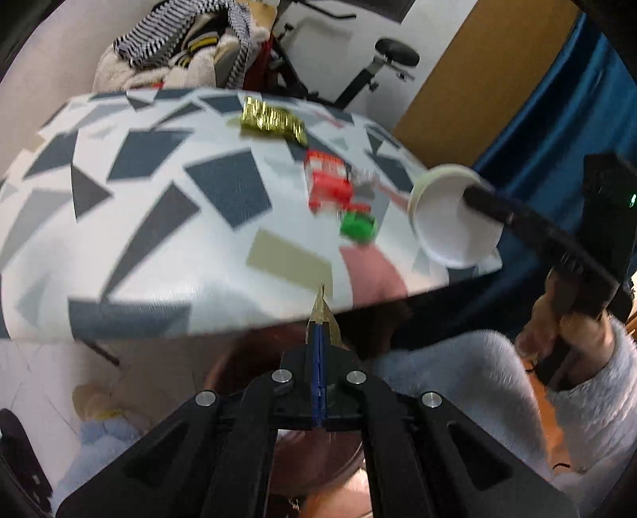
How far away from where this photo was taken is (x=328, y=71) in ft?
3.48

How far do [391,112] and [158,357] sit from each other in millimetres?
1495

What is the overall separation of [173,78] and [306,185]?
25.90 inches

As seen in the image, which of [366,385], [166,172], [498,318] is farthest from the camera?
[498,318]

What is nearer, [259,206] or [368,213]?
[259,206]

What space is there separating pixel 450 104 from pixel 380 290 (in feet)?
2.29

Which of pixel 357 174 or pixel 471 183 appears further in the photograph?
pixel 357 174

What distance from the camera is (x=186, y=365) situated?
54.6cm

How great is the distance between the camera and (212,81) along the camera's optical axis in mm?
518

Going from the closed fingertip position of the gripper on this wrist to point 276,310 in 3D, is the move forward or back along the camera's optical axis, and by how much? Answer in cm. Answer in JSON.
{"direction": "forward", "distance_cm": 7.6}

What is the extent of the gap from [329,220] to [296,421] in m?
0.25

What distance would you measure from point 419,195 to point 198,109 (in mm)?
444

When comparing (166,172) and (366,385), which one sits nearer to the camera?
(366,385)

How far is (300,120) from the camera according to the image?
43.3 centimetres

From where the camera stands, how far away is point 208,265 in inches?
7.85

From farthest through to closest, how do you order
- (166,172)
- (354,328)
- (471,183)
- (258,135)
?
(354,328) → (258,135) → (166,172) → (471,183)

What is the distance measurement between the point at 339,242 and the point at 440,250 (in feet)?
0.41

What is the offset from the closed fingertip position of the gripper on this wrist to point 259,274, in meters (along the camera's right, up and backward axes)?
(-0.051, 0.026, -0.084)

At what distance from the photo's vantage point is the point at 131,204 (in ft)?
0.65

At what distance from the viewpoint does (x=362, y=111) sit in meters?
1.17

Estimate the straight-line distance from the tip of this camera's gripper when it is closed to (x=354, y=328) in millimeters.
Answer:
670

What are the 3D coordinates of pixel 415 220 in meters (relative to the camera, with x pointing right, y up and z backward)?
(0.074, 0.033, -0.172)

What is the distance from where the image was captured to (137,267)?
16.9 centimetres

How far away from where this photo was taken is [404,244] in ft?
1.06

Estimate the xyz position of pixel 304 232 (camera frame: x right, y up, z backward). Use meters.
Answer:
(-0.013, 0.036, -0.266)

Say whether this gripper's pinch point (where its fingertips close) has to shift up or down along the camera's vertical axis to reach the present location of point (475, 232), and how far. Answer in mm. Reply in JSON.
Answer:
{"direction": "up", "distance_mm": 59}

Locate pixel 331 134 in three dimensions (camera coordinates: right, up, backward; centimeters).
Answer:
(3.0, 28.1, -47.4)
